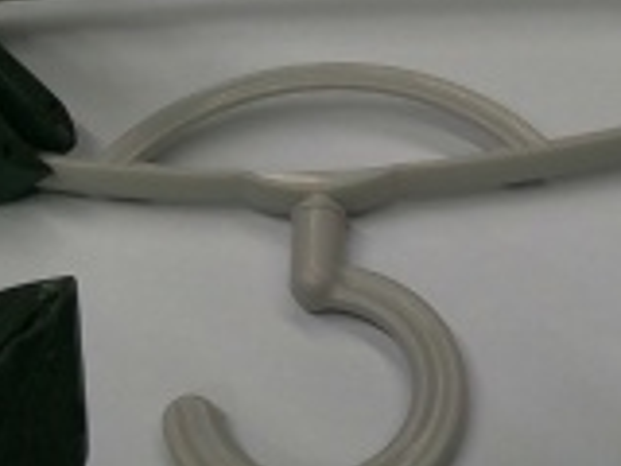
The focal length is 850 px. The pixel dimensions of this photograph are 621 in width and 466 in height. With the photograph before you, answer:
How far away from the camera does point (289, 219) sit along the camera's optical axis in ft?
0.743

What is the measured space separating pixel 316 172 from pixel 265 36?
0.079 metres

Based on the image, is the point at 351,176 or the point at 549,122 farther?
the point at 549,122

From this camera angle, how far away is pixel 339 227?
21.9cm

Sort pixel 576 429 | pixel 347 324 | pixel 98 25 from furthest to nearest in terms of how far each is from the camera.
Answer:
pixel 98 25
pixel 347 324
pixel 576 429

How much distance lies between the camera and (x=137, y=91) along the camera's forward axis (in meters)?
0.272

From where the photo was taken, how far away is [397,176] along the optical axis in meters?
0.225

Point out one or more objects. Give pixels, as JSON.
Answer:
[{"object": "hanger", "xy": [374, 184]}]

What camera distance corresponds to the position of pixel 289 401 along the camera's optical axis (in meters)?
0.188

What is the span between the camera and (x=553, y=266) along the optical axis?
0.208 metres

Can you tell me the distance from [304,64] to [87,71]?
0.233 ft

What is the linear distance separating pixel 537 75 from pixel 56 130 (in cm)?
14.4

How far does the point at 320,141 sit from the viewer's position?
24.8 centimetres

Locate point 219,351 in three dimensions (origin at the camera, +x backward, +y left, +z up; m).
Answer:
(-0.199, 0.021, -0.028)

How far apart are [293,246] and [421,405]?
0.056 m

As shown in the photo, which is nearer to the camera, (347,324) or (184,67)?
(347,324)

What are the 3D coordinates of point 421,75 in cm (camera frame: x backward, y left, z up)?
(-25.6, -3.4, 4.8)

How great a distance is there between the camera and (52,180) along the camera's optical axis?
0.773ft
